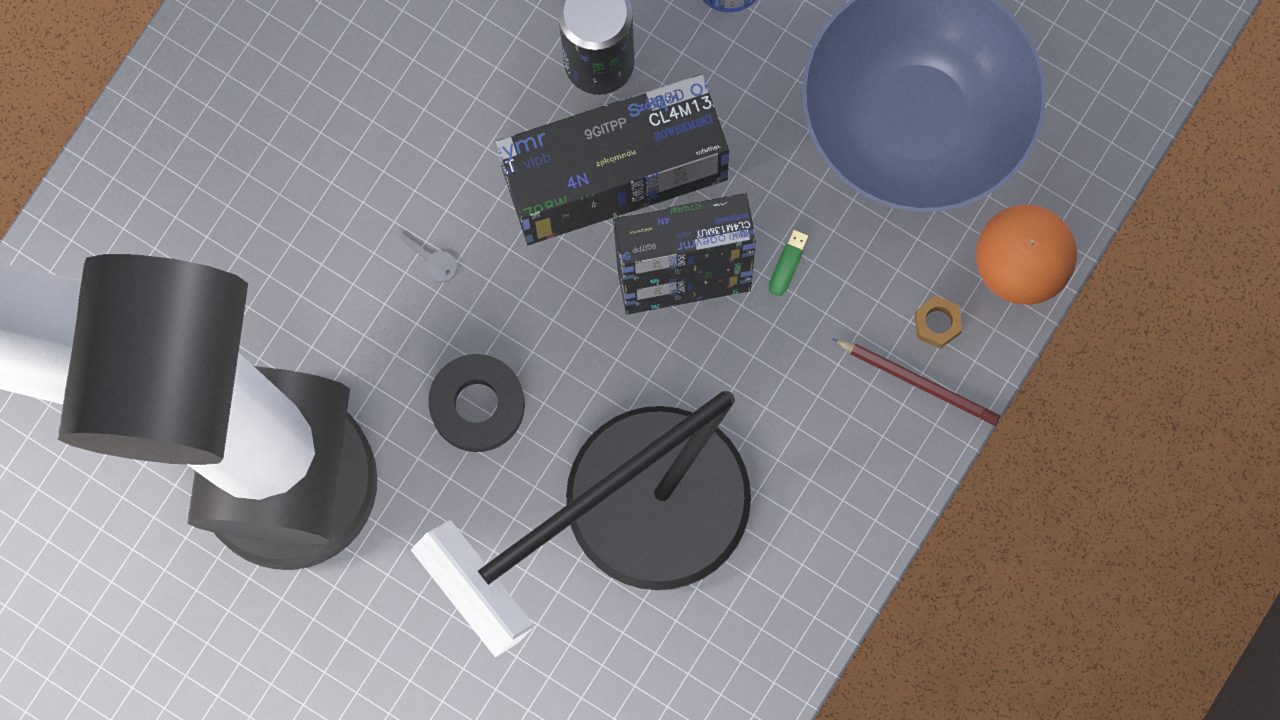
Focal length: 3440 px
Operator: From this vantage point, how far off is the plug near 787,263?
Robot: 254 centimeters
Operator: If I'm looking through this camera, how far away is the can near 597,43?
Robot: 244 centimeters
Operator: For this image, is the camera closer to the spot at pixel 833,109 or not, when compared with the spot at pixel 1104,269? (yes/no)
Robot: yes
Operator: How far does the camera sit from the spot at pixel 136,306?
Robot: 202 centimeters
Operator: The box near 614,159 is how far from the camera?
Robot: 247 centimeters
